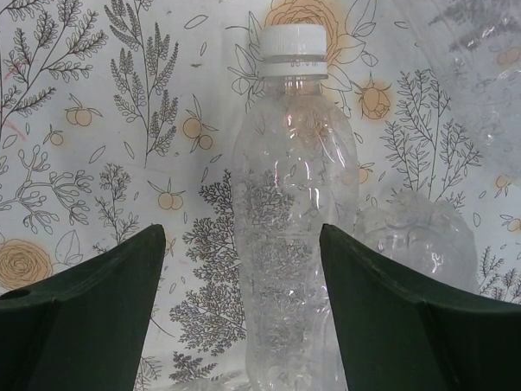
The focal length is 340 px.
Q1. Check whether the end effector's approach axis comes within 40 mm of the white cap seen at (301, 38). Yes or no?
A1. no

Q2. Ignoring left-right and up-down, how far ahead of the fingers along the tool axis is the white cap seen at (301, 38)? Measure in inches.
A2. 2.3 in from the fingertips.

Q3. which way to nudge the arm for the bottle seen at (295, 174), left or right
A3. Right, that's it.

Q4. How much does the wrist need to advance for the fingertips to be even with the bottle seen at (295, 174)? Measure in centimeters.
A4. 4.3 cm in the pointing direction.

